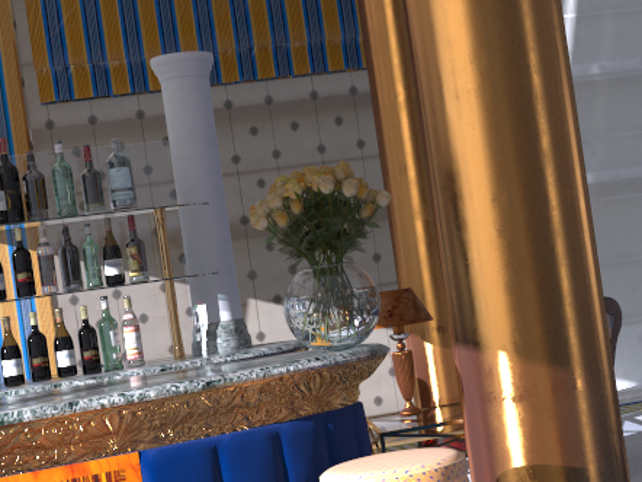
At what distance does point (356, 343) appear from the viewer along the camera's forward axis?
12.6ft

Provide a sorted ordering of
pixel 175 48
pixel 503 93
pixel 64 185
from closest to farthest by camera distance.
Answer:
pixel 503 93 < pixel 64 185 < pixel 175 48

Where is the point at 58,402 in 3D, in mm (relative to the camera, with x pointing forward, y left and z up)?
(3408, 659, -413)

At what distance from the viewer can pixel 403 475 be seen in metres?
3.21

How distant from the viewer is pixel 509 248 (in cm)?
382

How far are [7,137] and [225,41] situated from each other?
5.74ft

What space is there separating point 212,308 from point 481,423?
4.49 ft

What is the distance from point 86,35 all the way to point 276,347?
5677 millimetres

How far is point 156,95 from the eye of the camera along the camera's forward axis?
1009cm

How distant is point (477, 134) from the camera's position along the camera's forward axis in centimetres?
385

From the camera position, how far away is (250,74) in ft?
33.1

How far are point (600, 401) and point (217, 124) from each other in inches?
260

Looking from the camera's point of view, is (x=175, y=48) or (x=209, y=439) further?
(x=175, y=48)

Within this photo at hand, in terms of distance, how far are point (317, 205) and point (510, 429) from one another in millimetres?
883

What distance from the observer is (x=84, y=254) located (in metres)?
4.71

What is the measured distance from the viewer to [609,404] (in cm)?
388

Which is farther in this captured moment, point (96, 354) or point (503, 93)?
point (96, 354)

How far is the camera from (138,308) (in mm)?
4875

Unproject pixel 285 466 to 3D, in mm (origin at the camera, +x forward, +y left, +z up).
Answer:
(3665, 96, -634)

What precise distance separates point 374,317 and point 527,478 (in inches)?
26.3

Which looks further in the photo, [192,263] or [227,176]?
[227,176]

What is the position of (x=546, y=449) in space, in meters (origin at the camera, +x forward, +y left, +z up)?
(3.80, -0.67, -0.62)

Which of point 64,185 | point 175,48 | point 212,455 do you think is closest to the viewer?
point 212,455
